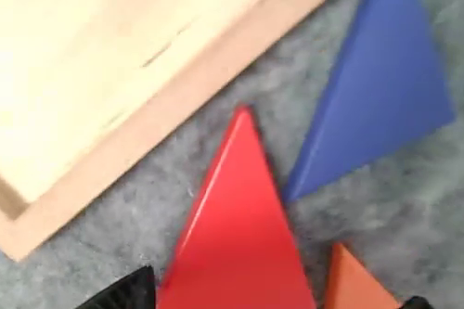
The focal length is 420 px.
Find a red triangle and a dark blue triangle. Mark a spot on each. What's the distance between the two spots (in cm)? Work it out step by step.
Red triangle: at (237, 262), depth ~ 12.4 cm
Dark blue triangle: at (380, 96), depth ~ 11.0 cm
Gap across the image ~ 5.7 cm
Depth gap = 12.4 - 11.0 = 1.4 cm
Straight-line distance = sqrt(gap across the image**2 + depth gap**2) = sqrt(5.7**2 + 1.4**2) = 5.9 cm
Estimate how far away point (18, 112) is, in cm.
11.3
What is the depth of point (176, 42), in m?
0.108
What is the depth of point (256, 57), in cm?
10.5
